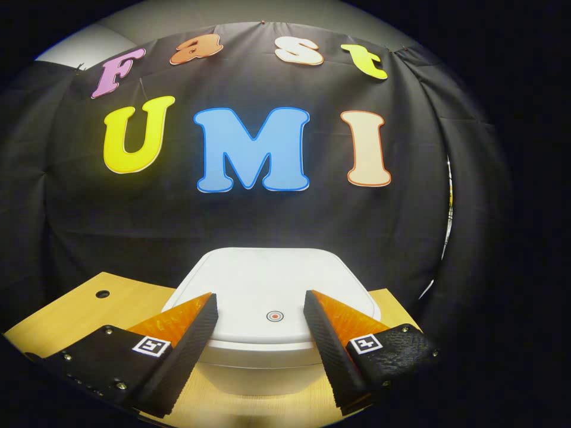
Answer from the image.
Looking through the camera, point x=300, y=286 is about 196 millimetres away.
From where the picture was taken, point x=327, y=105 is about 507 millimetres away.
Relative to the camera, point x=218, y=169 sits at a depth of 511 millimetres.
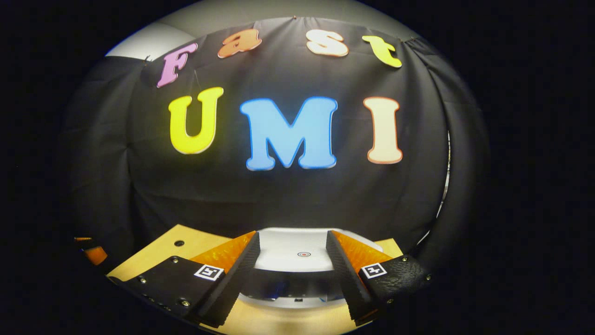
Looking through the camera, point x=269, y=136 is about 505 millimetres away.
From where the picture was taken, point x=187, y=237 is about 498 millimetres away.
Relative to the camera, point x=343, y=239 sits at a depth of 126 millimetres.
